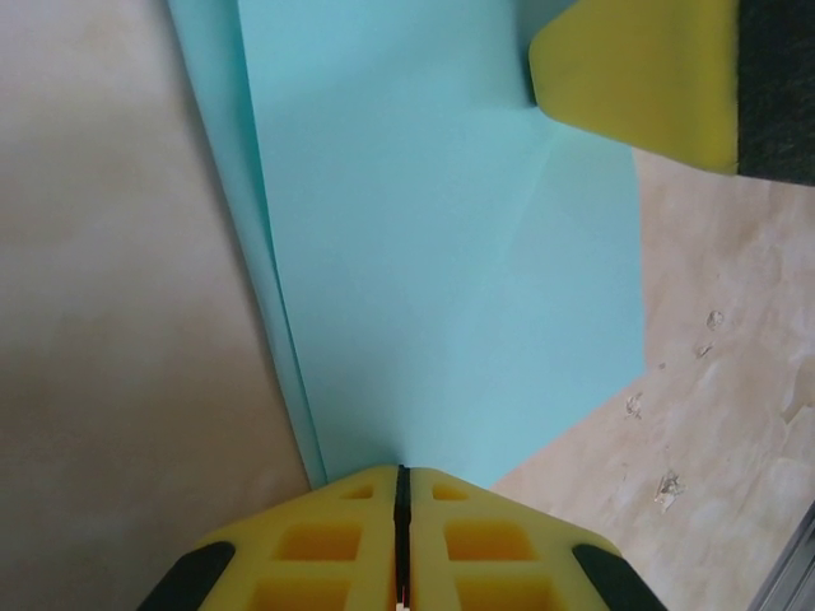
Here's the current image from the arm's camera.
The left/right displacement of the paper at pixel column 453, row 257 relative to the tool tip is 0.9 cm right.
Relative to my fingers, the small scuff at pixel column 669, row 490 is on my right.
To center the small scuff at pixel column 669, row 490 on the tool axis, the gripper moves 8.5 cm right and 5.0 cm down.
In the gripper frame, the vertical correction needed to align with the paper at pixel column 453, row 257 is 3.9 cm up.
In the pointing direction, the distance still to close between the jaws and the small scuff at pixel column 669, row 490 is 4.9 cm.
